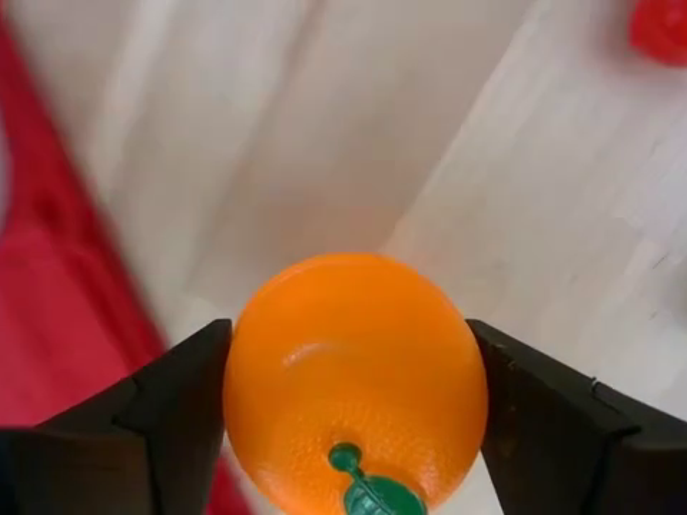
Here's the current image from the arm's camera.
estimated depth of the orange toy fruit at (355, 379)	3.0 in
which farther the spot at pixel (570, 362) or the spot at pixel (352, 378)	The spot at pixel (570, 362)
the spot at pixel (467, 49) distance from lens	4.9 in
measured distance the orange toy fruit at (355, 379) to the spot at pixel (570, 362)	3.8 in
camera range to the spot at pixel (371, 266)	3.6 in
